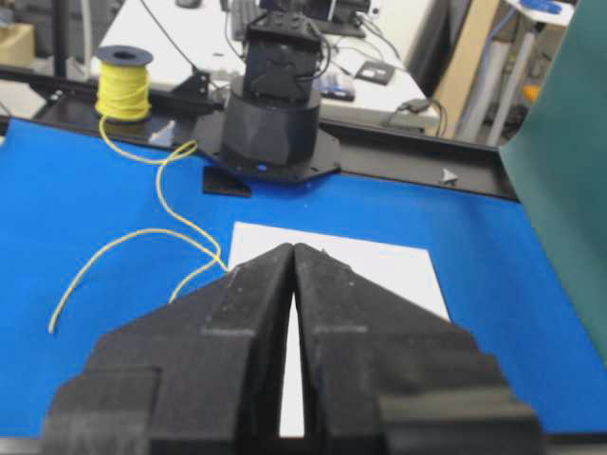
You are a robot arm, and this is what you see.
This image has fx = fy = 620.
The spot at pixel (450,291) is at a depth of 649 millimetres.
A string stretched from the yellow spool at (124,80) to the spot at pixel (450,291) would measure 516 millimetres.
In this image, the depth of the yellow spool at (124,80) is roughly 838 millimetres.
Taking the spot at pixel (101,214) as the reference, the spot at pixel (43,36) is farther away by 2394 millimetres.
